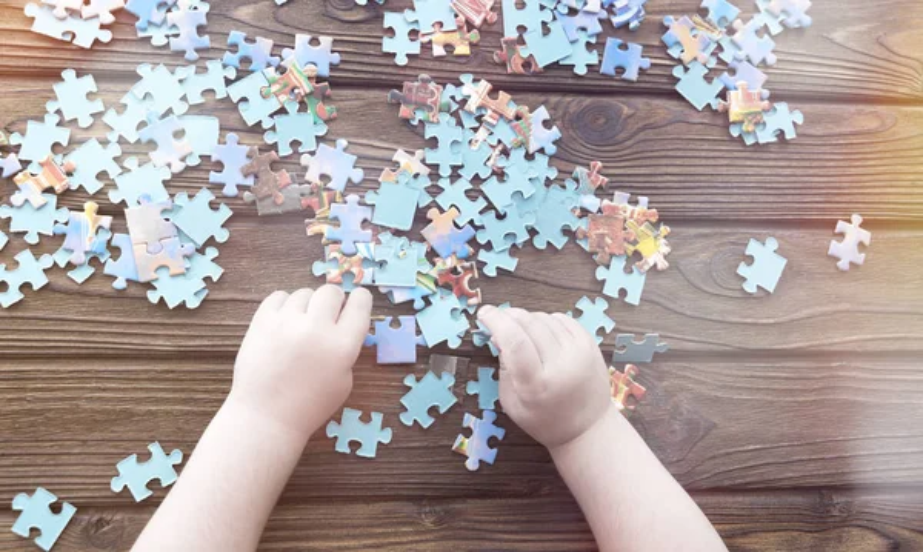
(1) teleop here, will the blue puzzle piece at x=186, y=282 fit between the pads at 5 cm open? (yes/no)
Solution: Yes
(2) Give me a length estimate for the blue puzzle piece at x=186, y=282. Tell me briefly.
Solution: Somewhere around 3.2 cm.
